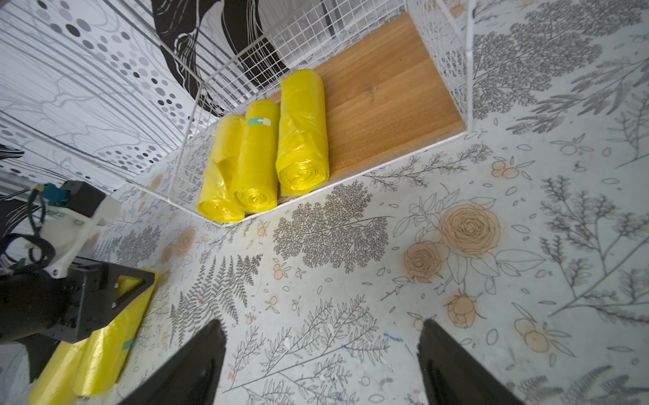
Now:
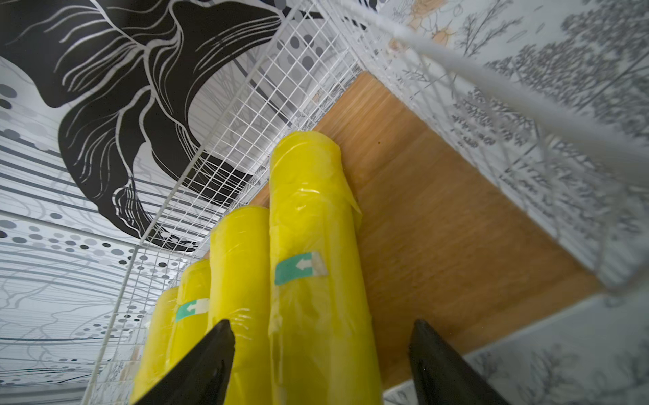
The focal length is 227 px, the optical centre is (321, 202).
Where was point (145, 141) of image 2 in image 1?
[220, 0]
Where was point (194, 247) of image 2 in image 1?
[221, 114]
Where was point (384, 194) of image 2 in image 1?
[394, 86]
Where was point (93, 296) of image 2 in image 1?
[125, 123]
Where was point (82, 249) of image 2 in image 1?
[133, 76]
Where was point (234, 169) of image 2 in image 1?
[279, 60]
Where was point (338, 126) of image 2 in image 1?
[377, 44]
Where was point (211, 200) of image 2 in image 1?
[252, 79]
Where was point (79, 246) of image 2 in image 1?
[132, 72]
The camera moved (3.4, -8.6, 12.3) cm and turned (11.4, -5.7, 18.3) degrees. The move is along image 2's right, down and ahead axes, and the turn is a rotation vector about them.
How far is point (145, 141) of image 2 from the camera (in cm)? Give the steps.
Match in image 1: (220, 0)
Lens distortion: small, but non-square pixels can throw off triangulation
Depth by eye ~ 28.5 cm
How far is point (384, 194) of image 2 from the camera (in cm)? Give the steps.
Match in image 1: (394, 86)
Lens distortion: small, but non-square pixels can throw off triangulation
Depth by eye ~ 13.5 cm
